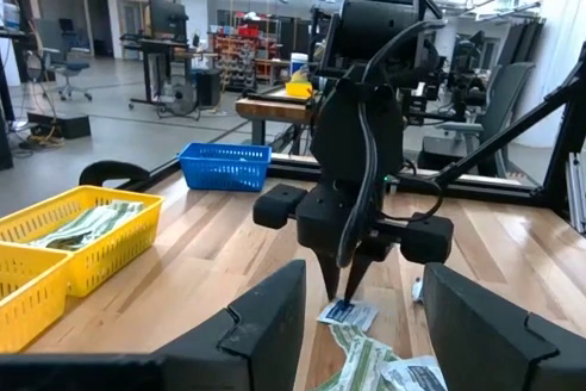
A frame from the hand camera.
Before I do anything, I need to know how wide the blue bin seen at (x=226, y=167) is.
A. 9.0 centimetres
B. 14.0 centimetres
B. 14.0 centimetres
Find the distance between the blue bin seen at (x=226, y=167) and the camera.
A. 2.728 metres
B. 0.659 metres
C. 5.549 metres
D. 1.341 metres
B. 0.659 metres
